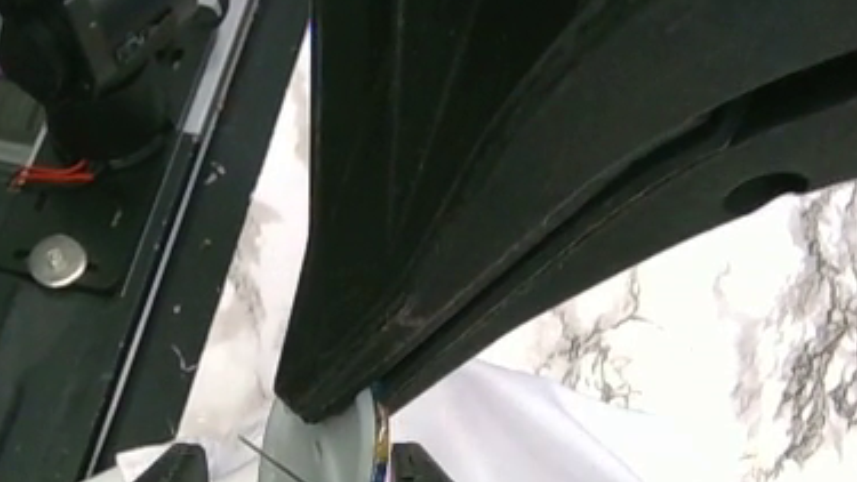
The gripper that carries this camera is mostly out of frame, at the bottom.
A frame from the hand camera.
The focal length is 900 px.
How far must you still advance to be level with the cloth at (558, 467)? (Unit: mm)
83
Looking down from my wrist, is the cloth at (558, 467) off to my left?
no
